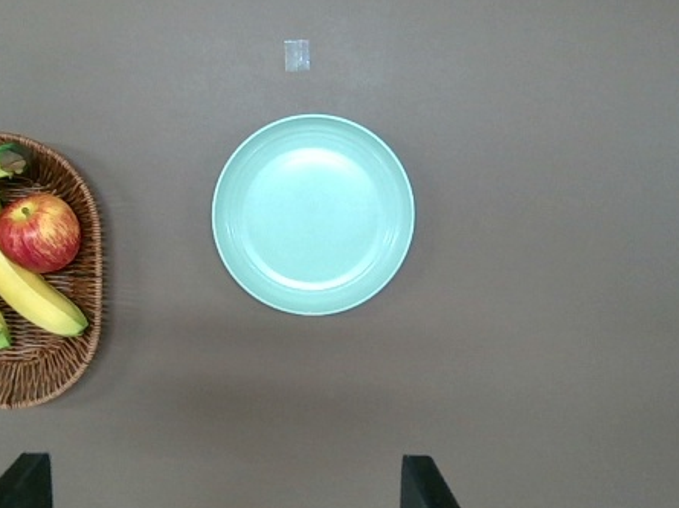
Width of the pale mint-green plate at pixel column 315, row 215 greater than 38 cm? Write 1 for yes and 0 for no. 0
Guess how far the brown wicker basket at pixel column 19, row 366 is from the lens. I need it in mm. The brown wicker basket at pixel column 19, row 366 sits about 628 mm away.
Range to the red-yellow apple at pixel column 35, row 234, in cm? It's about 54.9 cm away.
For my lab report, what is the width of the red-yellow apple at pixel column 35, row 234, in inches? Something like 3.0 in.
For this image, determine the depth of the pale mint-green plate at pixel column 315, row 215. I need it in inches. Estimated at 23.6 in.
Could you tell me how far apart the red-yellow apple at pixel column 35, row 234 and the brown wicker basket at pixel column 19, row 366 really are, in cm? Close to 16.8 cm.
